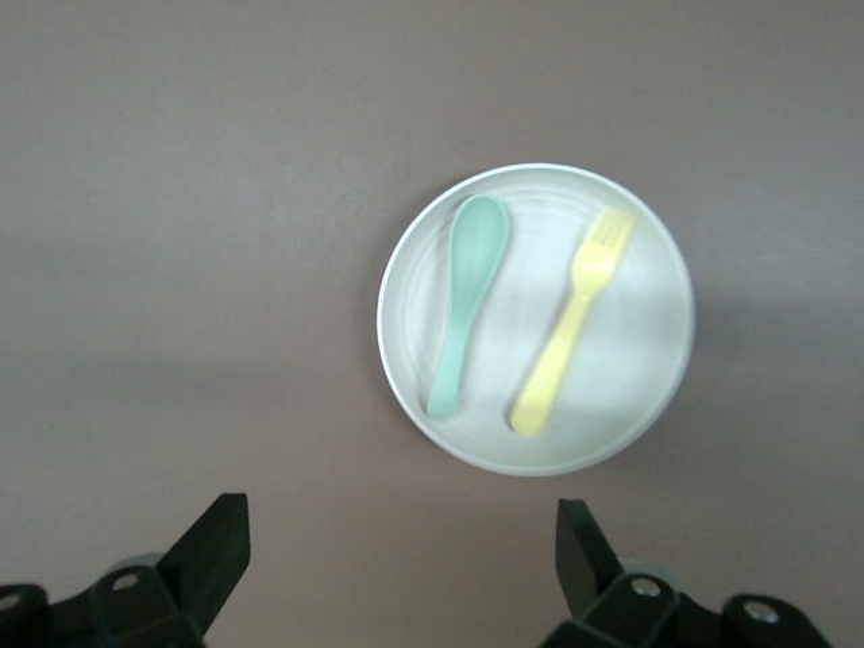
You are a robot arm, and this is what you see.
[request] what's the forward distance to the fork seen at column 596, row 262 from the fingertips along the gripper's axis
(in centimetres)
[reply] 18.8 cm
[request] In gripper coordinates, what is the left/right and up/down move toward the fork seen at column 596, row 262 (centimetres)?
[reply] right: 11.5 cm, up: 9.0 cm
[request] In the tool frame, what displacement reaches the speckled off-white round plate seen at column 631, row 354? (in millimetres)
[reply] right: 142 mm, up: 29 mm, forward: 194 mm
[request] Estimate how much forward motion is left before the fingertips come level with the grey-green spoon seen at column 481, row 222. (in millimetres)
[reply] 182 mm
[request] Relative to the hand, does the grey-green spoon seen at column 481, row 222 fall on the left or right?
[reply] right
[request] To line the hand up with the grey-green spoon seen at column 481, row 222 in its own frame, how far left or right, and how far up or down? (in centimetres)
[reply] right: 3.9 cm, up: 11.6 cm
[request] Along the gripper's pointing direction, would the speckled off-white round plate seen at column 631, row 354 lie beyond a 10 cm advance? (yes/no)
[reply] yes
